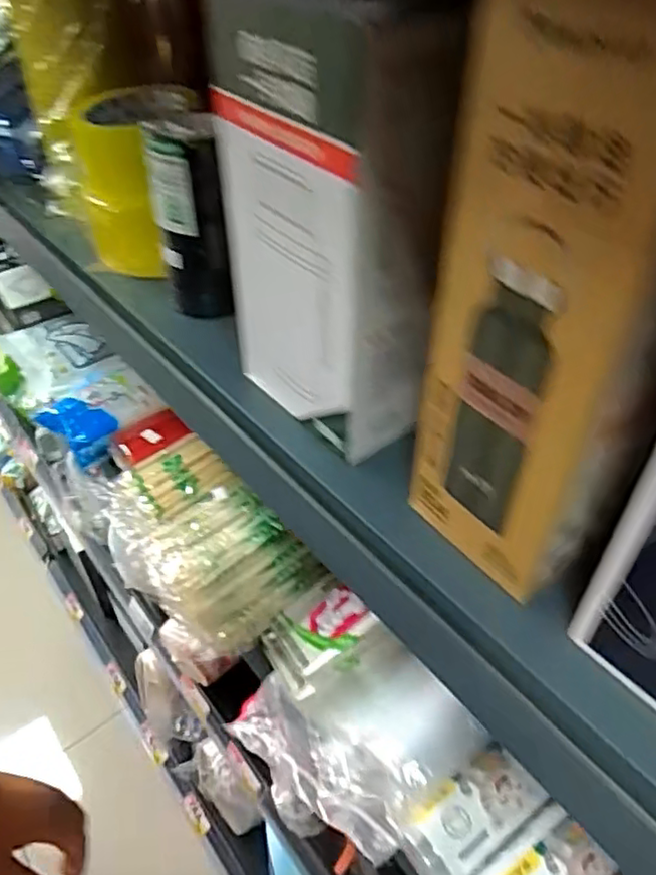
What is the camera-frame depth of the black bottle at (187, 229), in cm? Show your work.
Edges: (176, 122), (201, 319)
Real span across the view ~ 13.8 cm
Span in pixels = sqrt((201 - 176)**2 + (319 - 122)**2) = 199 px
Focal length ~ 640 px
Depth = focal length * real span / span in pixels = 640 * 13.8 / 199 = 44.4 cm
